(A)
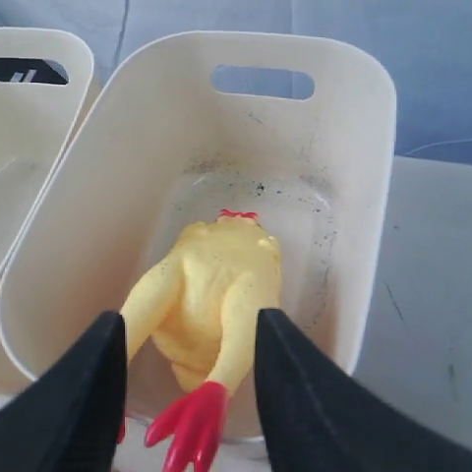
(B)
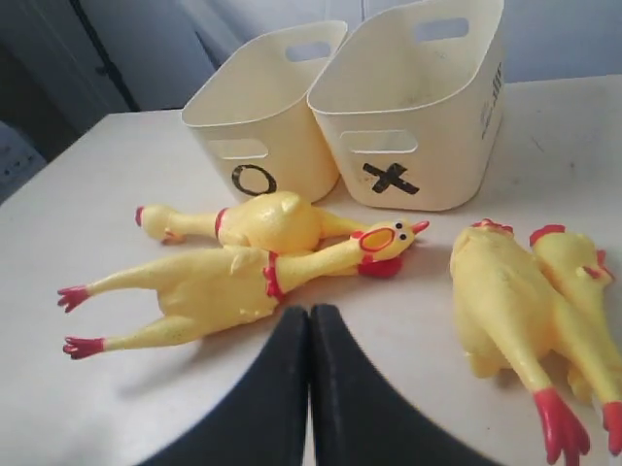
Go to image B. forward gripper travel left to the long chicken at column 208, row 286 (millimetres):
315
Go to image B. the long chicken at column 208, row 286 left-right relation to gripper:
left
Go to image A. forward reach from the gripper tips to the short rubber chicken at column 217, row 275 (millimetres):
152
